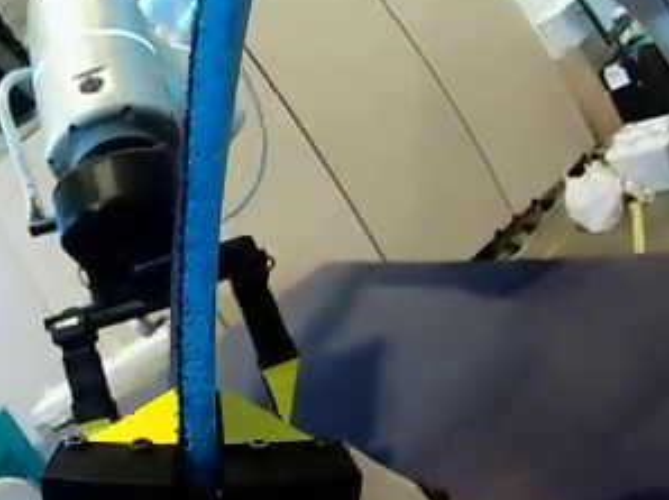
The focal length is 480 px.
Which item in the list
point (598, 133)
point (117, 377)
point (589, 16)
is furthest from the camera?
point (598, 133)

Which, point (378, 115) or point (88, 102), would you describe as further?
point (378, 115)

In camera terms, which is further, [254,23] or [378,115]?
[378,115]

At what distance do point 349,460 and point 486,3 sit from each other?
2.918m

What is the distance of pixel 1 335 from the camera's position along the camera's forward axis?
2.050 meters

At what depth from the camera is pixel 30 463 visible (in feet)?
1.781

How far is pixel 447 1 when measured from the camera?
2.373m

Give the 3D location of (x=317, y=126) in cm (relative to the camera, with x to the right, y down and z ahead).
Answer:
(-6.8, -58.4, 221.7)

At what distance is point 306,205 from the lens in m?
2.231

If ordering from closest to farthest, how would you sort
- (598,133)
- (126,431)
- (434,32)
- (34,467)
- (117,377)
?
(126,431), (34,467), (117,377), (434,32), (598,133)

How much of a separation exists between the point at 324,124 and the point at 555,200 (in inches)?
57.37

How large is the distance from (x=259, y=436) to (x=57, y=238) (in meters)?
2.444

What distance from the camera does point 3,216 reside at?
203.0 centimetres

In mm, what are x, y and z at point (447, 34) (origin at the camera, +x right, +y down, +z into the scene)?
(684, -1141, 2386)

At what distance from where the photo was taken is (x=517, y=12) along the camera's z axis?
249.8 centimetres

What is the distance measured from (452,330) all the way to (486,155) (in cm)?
224.3

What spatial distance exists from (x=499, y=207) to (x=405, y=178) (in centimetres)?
61.3

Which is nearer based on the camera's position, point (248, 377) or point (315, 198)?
point (248, 377)

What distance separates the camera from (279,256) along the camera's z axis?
2.233 meters

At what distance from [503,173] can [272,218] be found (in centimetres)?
132.6

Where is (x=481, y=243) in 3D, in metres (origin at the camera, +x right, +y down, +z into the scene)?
(0.816, -0.024, 2.531)

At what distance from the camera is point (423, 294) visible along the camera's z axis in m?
0.581

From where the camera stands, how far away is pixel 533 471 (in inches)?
9.18
